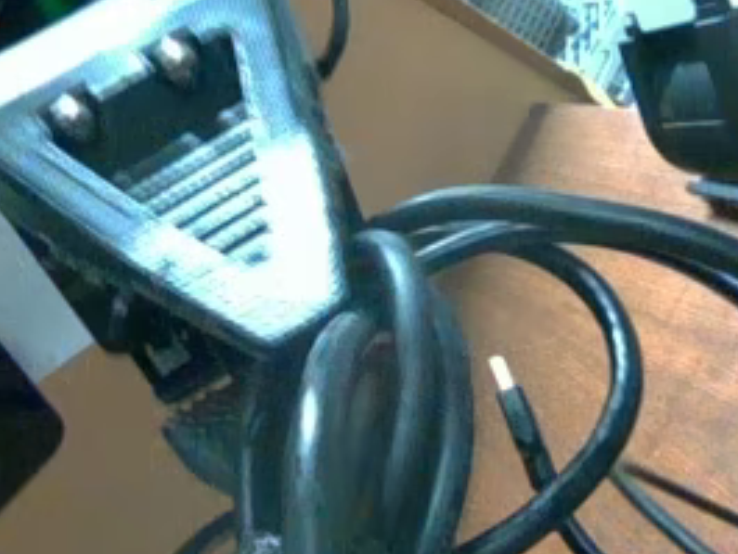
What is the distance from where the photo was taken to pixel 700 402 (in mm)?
498

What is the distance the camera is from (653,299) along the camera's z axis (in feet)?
1.898

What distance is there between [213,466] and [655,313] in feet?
1.387

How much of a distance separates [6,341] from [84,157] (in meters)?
0.081

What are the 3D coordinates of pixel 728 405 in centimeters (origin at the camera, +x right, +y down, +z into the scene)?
(18.6, 6.7, 47.9)

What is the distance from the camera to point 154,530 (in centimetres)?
92.2

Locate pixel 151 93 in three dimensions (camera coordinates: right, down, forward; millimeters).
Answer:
(-39, -33, 158)

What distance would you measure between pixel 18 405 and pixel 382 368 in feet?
0.431

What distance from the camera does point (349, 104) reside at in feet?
2.802

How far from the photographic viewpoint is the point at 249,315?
127 millimetres

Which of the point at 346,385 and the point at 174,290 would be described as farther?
the point at 174,290

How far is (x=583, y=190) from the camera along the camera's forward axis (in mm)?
725

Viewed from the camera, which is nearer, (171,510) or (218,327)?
(218,327)

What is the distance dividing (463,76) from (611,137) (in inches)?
7.94

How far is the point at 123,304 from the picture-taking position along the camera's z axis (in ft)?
0.652

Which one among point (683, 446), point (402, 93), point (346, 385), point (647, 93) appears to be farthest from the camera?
point (402, 93)

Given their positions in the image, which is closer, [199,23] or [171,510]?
[199,23]

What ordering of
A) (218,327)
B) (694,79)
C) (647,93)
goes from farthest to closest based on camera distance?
(647,93)
(694,79)
(218,327)

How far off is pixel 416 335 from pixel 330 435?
23mm

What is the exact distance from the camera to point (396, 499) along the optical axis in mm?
102

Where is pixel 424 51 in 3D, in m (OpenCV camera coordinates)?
(0.052, -0.214, 0.859)

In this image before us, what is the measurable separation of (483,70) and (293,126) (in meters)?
0.764

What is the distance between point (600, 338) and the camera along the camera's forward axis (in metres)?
0.611
